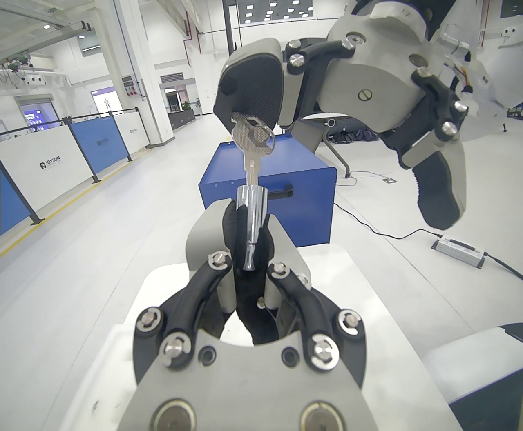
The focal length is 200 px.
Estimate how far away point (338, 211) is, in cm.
189.6
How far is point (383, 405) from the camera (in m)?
0.272
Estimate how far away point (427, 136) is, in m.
0.105
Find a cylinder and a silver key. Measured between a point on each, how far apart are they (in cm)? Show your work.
Cylinder: pixel (253, 196), depth ≈ 12.1 cm
Silver key: pixel (251, 139), depth ≈ 12.5 cm
Difference across the image ≈ 3.7 cm
Depth difference = 12.5 − 12.1 = 0.4 cm
Total distance = √(difference across the image² + depth difference²) = √(3.7² + 0.4²) = 3.7 cm
